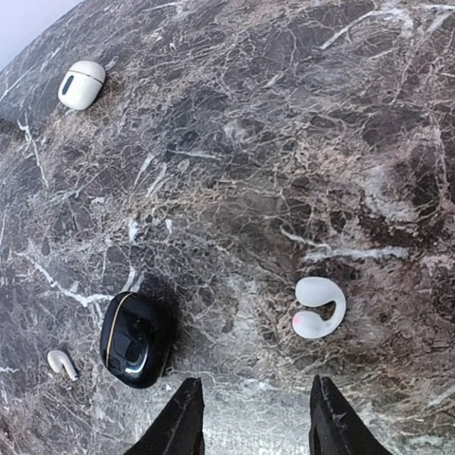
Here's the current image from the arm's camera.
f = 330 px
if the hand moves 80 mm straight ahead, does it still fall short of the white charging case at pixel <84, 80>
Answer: yep
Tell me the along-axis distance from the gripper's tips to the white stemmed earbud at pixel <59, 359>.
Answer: 8.0 cm
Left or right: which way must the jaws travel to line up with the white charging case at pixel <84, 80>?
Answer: left
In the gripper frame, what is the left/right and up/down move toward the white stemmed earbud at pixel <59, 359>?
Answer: left 15.2 cm, down 9.3 cm
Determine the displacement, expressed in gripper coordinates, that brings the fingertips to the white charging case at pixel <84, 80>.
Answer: left 14.3 cm, up 10.1 cm, forward 19.4 cm
